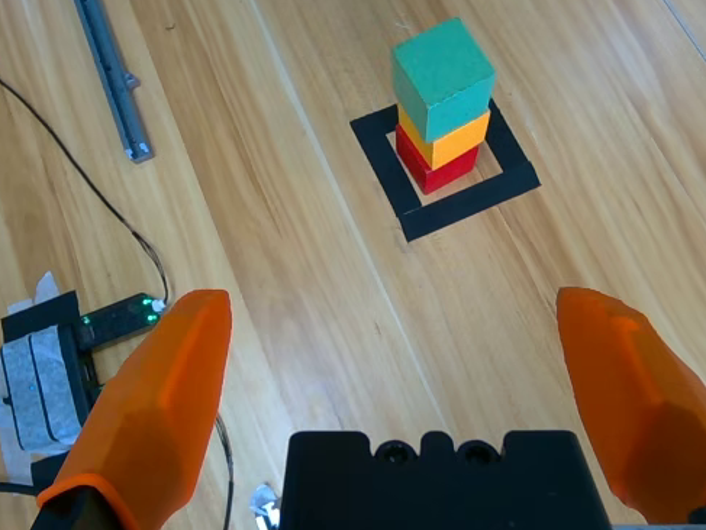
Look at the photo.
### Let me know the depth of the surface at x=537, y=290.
~376 mm

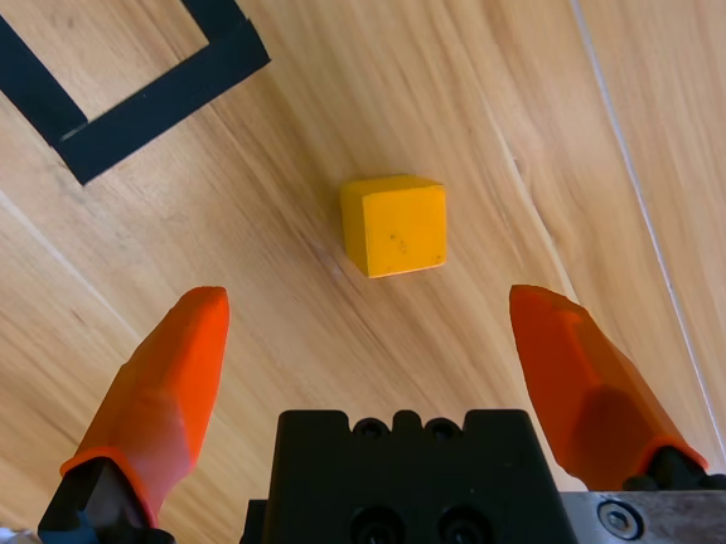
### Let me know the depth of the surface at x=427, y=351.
~300 mm

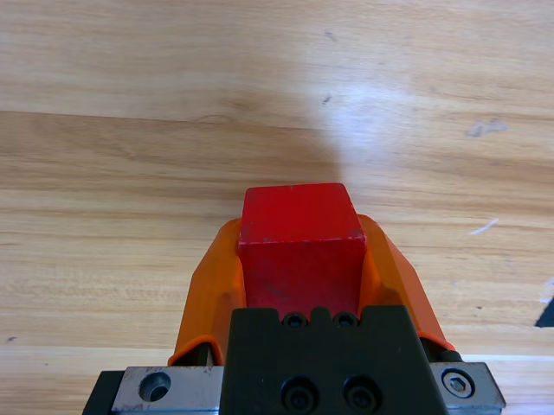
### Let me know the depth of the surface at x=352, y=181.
~157 mm

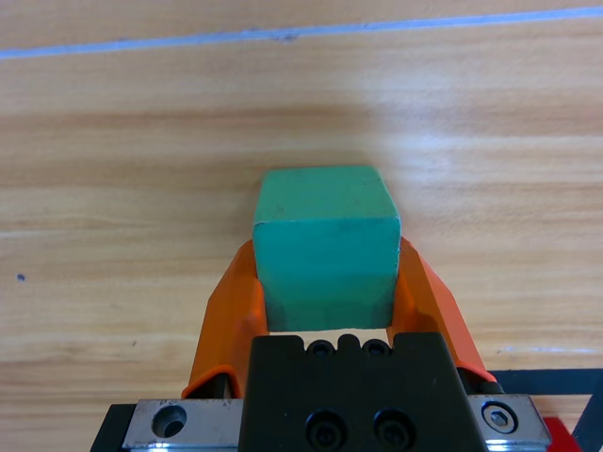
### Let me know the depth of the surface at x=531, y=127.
~124 mm

